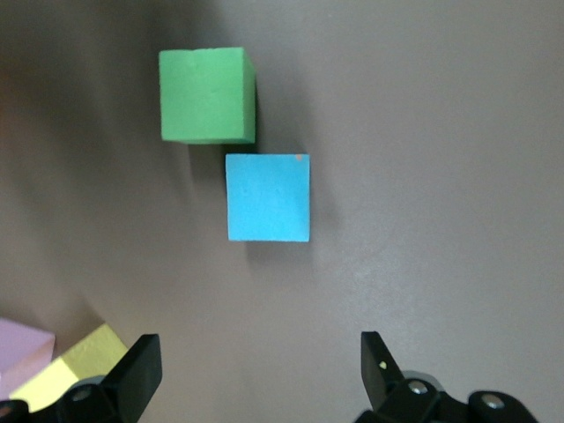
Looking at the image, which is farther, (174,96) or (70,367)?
(70,367)

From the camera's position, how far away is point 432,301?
299 millimetres

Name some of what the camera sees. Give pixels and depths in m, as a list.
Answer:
- green block (207,93): 0.235 m
- blue block (269,196): 0.240 m

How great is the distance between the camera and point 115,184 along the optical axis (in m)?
0.305

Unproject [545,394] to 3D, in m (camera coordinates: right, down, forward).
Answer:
(0.233, 0.162, 0.302)

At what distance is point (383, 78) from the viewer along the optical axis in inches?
10.94

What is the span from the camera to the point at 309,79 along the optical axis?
28.2 centimetres

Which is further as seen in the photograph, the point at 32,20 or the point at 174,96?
the point at 32,20

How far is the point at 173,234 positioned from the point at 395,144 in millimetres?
209

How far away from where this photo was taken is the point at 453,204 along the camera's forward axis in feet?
0.941

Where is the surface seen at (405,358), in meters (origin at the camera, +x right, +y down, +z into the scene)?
(0.110, 0.132, 0.307)

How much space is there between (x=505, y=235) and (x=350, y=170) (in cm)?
14.3

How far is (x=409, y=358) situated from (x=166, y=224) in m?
0.250

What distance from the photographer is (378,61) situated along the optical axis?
0.276m

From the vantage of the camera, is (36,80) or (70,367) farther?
(36,80)

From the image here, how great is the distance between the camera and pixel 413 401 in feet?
0.321

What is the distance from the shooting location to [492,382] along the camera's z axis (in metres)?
0.305

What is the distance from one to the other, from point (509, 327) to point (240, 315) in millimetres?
240
